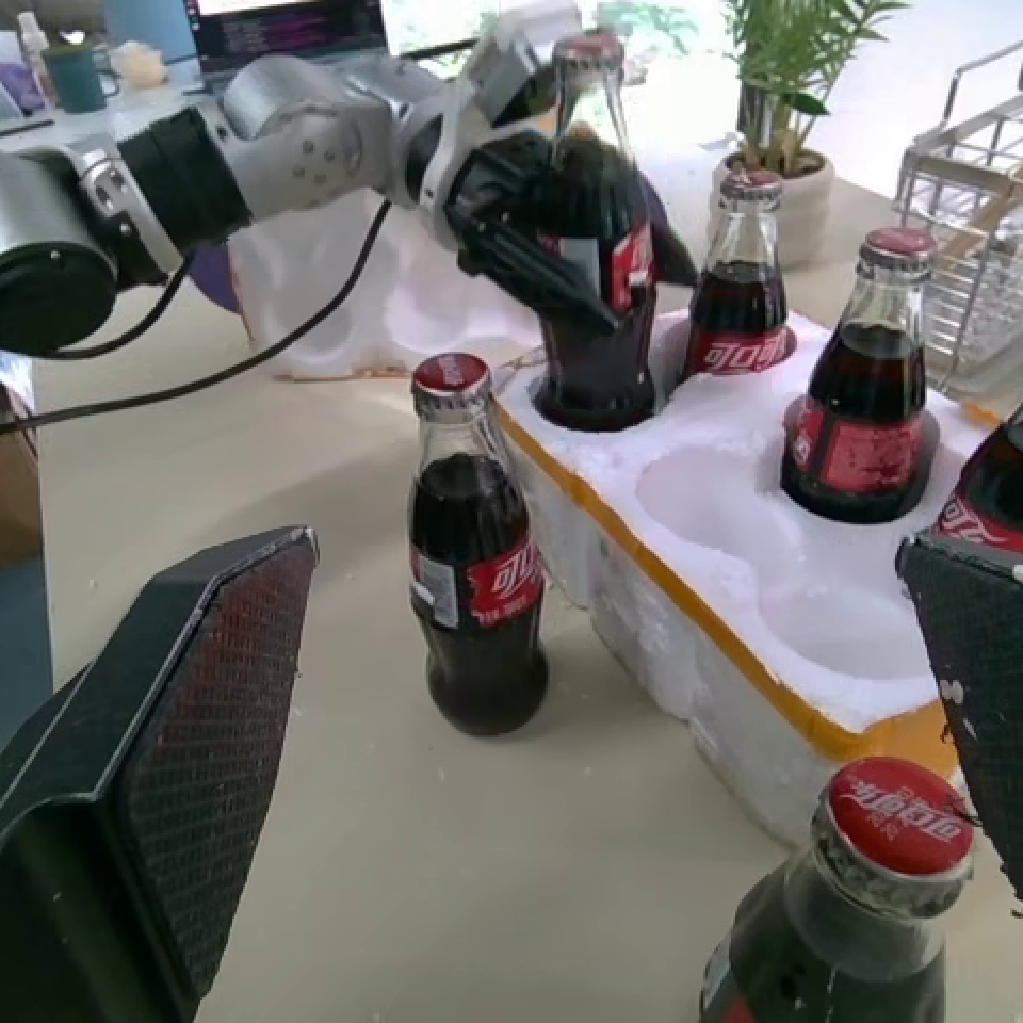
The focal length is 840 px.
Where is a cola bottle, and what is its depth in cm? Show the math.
Location: (476, 559)
Endpoints: (411, 547), (531, 541)
Apparent span = √((531 − 411)² + (547 − 541)²) = 120 px
Real span ≈ 4.7 cm
Depth = focal length × real span ÷ apparent span = 840 × 4.7 ÷ 120 = 32.9 cm
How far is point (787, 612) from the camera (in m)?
0.33
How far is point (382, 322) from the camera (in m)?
0.58
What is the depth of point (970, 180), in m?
0.52
